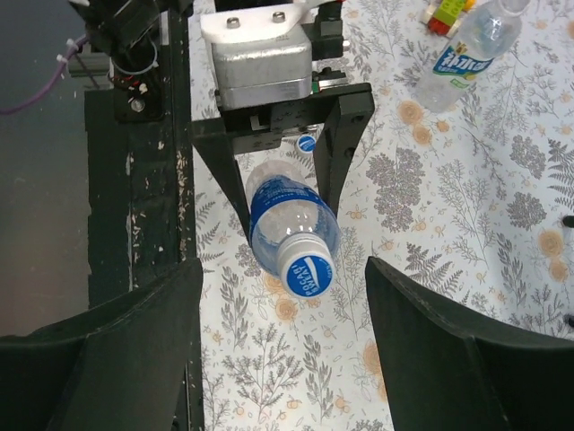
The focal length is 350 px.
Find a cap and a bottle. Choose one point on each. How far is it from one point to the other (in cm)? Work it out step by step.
Cap: at (306, 265), depth ≈ 18.5 cm
Bottle: at (293, 235), depth ≈ 20.3 cm
Gap in the image plane ≈ 1.6 cm
Depth gap = 20.3 - 18.5 = 1.8 cm
Total distance = sqrt(gap in the image plane^2 + depth gap^2) = sqrt(1.6^2 + 1.8^2) = 2.4 cm
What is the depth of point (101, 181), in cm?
48.9
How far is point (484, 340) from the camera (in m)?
0.06
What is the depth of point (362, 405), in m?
0.46
